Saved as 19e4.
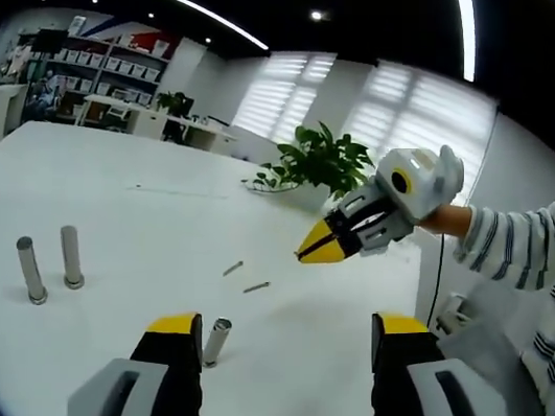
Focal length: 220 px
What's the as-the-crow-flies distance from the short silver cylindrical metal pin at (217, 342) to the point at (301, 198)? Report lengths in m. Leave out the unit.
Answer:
0.768
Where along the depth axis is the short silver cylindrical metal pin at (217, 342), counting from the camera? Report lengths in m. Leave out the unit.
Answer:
0.150
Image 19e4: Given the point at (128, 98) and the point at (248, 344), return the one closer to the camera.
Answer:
point at (248, 344)
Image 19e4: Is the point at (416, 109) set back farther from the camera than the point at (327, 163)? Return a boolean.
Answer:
True
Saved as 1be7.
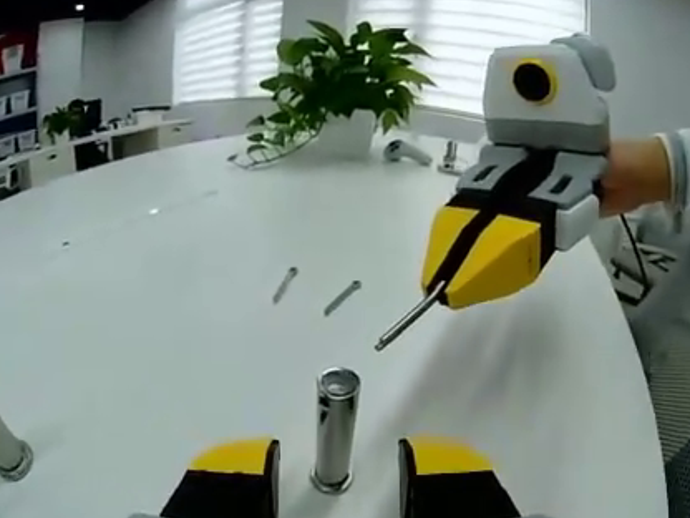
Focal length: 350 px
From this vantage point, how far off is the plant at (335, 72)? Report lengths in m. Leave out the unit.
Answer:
0.716
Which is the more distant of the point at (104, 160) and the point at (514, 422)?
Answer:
point at (104, 160)
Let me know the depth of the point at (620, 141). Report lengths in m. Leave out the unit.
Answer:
0.172
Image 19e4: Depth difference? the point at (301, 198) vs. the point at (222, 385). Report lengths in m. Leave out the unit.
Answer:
0.743
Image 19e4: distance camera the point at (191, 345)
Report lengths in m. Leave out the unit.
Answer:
0.073
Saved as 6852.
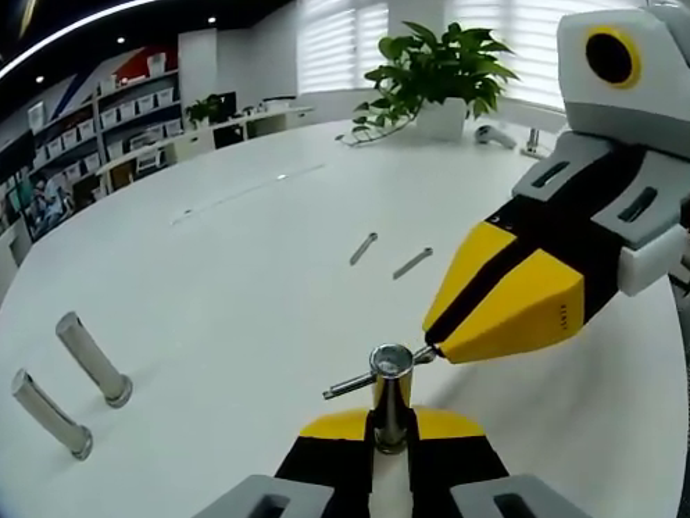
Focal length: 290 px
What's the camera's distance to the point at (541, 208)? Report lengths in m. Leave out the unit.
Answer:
0.092
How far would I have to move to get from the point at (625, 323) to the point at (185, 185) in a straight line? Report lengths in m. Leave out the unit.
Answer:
0.723
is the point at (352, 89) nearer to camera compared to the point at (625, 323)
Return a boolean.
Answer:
False
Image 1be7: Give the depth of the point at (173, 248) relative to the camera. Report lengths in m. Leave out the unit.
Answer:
0.331
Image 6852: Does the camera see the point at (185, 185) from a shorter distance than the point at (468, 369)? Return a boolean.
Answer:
False
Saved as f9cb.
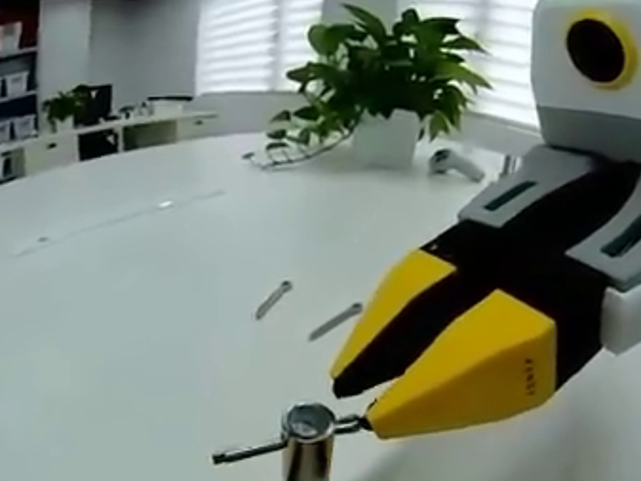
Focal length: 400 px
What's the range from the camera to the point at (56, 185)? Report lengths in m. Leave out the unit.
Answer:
0.651
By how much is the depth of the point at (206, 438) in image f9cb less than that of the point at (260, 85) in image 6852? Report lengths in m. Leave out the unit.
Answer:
4.144
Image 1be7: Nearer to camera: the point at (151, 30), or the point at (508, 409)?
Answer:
point at (508, 409)
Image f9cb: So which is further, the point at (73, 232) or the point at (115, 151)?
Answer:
point at (115, 151)
